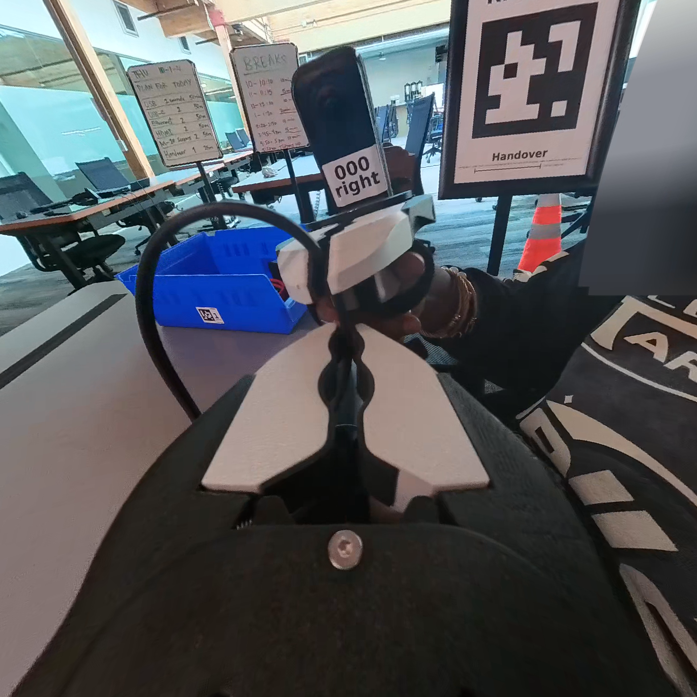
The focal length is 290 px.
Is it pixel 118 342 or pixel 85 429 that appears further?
pixel 118 342

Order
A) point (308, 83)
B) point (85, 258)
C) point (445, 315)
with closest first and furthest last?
point (308, 83), point (445, 315), point (85, 258)

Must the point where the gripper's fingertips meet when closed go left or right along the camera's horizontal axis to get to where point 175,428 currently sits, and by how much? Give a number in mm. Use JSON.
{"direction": "left", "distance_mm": 192}

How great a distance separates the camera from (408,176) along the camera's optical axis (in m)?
1.832

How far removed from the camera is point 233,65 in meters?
1.092

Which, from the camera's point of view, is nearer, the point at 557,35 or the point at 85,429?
the point at 85,429

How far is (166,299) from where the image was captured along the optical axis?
461 mm

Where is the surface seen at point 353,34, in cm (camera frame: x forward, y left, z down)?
(495.1, -8.9, -531.3)

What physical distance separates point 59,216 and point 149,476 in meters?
2.574

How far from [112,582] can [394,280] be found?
15.0cm

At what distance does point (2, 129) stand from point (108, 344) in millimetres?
5837

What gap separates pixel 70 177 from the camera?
4265 millimetres

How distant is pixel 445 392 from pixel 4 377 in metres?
0.690

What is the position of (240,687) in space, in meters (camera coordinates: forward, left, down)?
(0.037, 0.014, 0.043)

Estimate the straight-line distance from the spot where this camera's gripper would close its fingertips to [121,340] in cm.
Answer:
53.6

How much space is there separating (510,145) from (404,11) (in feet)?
21.129

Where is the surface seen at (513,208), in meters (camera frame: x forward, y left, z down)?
(2.898, -1.631, -1.390)

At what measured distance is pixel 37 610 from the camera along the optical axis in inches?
8.16

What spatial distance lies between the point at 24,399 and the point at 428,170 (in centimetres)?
507.2

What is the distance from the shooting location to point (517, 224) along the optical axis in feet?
8.374

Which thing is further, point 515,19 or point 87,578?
point 515,19

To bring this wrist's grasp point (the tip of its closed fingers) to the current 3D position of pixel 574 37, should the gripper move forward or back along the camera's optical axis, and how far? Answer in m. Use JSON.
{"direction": "forward", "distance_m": 0.278}

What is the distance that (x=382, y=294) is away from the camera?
162 millimetres

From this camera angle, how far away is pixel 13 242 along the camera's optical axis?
3908 millimetres

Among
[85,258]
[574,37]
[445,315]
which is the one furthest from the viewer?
[85,258]

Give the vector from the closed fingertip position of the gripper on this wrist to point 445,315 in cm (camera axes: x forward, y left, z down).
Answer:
(13.0, -9.1, -2.1)

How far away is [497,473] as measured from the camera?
0.065 meters
